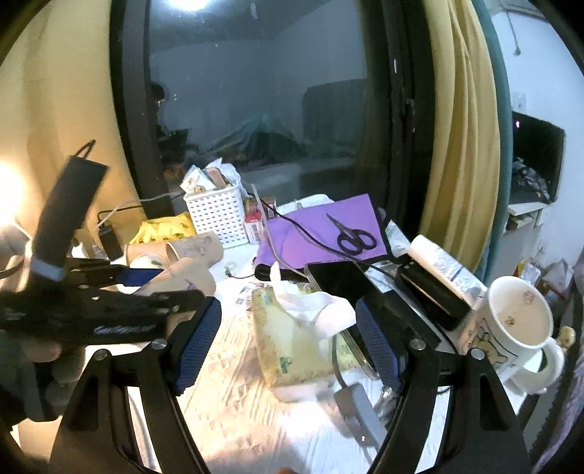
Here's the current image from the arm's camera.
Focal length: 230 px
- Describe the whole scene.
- Black gripper fingers reach in from the bottom over a white table covered with items such as a pack of tissues, a mug, a white basket, scissors on something purple, and some cables. Another dark mechanical device is on the left side. Behind the table are a large dark window, yellowish curtains and a bright area of the room on the right.
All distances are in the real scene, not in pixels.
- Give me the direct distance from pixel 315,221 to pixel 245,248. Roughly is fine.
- 138mm
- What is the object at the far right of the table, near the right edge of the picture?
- It is a white mug with a printed design on its side.
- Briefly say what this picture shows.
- A cluttered white table with everyday items on it is seen from a gripper's camera, with a dark window and curtains behind it.
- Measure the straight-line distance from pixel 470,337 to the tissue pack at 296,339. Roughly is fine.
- 183mm
